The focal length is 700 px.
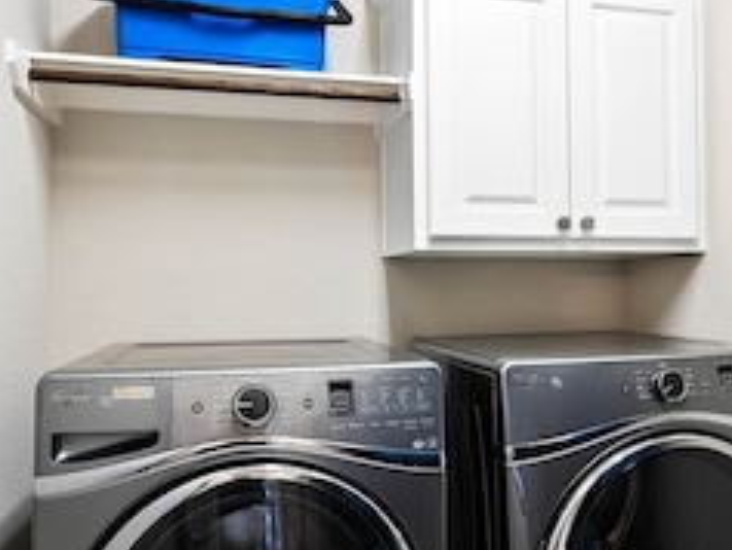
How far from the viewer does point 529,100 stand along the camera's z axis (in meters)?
1.77

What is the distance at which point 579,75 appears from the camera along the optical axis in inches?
70.7

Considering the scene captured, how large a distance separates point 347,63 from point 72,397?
51.9 inches

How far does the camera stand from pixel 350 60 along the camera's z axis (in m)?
2.08

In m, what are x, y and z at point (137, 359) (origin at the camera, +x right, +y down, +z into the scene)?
(-0.46, 0.17, 1.43)

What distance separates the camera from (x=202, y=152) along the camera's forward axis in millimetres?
1988

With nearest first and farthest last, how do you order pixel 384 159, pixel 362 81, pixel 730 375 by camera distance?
1. pixel 730 375
2. pixel 362 81
3. pixel 384 159

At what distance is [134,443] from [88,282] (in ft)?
2.97

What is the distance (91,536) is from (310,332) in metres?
1.01

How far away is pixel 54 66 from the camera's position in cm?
155

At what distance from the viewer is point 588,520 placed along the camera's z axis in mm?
1358

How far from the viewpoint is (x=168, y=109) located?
1.90 meters

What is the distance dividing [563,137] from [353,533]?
3.66ft

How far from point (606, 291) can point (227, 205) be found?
1243mm

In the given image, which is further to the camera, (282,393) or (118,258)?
(118,258)

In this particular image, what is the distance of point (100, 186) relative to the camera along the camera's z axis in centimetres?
194

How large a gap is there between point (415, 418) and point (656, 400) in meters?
0.51

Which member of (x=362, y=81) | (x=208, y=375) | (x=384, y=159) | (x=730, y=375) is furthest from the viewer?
(x=384, y=159)

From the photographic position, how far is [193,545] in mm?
1210

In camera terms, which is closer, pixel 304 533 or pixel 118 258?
pixel 304 533

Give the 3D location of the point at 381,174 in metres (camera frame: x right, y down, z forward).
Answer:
(0.05, -0.30, 2.08)

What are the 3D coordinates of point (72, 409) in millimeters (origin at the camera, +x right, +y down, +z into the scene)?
(-466, 216, 1131)

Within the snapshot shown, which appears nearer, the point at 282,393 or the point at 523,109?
the point at 282,393
